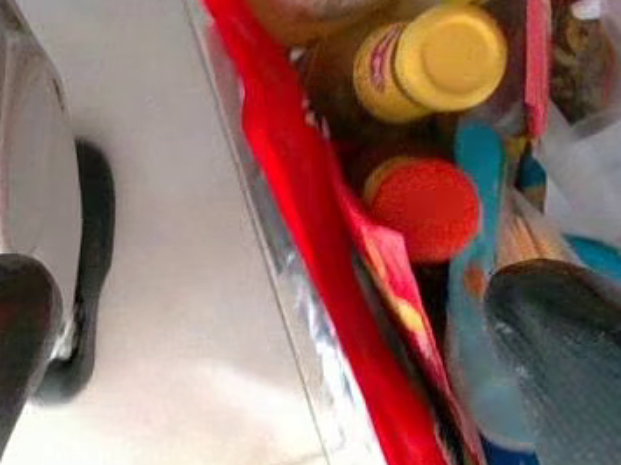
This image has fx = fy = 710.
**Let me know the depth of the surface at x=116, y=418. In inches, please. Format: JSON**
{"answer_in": 24.3}

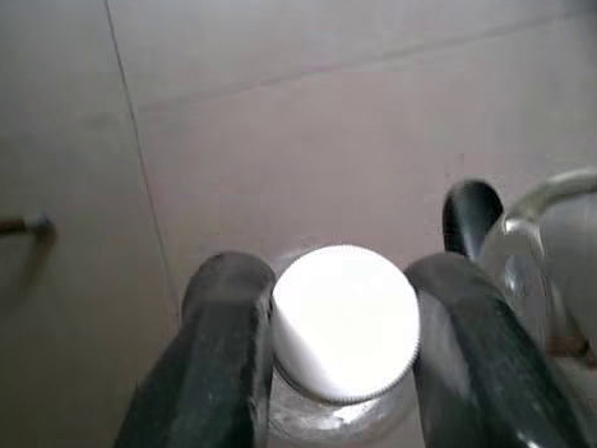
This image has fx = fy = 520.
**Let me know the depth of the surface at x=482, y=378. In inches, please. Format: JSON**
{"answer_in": 2.4}

